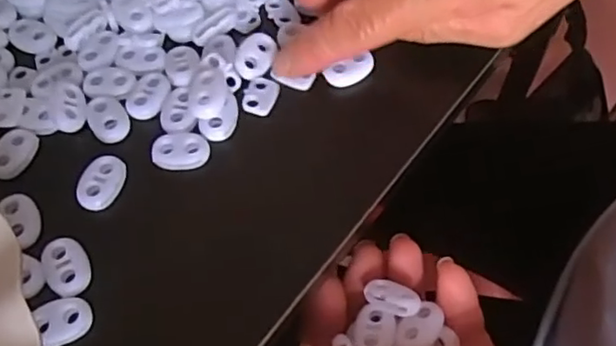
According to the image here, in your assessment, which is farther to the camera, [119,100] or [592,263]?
[592,263]

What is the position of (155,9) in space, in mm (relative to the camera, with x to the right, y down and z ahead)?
(-67, -72, 269)

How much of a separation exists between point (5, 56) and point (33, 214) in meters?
0.083

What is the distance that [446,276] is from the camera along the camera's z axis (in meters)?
0.233

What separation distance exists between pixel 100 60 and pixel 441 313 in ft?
0.584

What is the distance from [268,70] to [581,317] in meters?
0.194

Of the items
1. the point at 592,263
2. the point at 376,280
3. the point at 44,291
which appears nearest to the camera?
the point at 44,291

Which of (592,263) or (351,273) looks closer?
(351,273)

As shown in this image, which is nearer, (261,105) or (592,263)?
(261,105)

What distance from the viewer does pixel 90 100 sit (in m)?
0.259

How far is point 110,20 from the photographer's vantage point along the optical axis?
27.6 cm

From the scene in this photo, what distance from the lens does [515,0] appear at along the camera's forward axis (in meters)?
0.225

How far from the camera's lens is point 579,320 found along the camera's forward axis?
0.990 feet

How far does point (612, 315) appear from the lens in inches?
11.16

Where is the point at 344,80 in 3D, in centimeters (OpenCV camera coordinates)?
(1.5, -3.9, 25.9)

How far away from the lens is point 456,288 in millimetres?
233

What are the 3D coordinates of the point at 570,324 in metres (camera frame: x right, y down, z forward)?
(0.132, 0.076, 0.307)

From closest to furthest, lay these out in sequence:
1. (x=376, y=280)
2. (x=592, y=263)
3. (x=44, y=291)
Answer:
(x=44, y=291), (x=376, y=280), (x=592, y=263)

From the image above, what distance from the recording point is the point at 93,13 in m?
0.274

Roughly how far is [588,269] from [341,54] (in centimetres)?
18.0

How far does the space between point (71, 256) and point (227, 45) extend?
0.110 m

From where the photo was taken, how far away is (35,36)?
0.277 meters

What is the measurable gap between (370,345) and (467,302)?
0.134 feet
